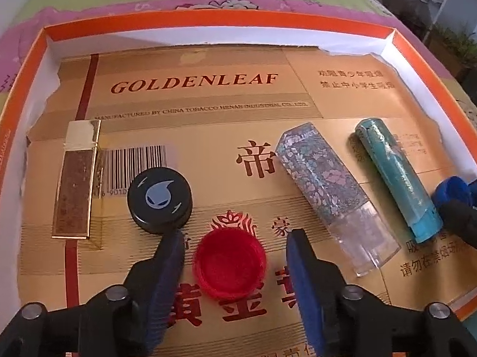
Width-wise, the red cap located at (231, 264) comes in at 3 cm.
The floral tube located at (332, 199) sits 13 cm from the camera.
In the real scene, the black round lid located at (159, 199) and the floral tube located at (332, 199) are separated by 8 cm, point to point.
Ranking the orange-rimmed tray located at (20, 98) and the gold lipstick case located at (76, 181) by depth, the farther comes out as the orange-rimmed tray.
